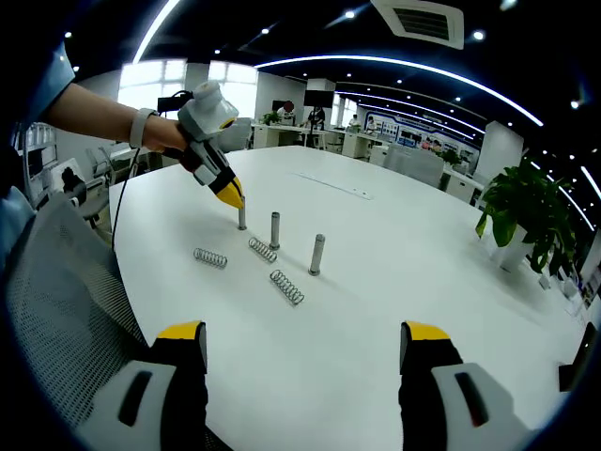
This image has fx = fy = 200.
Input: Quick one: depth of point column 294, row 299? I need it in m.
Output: Looks like 0.219m.
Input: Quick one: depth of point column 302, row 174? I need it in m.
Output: Looks like 0.678m.
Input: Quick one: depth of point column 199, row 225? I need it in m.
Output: Looks like 0.334m.
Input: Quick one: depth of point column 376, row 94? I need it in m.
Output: Looks like 5.275m.
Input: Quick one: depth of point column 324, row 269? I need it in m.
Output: Looks like 0.281m.
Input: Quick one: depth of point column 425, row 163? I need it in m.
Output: Looks like 1.167m.
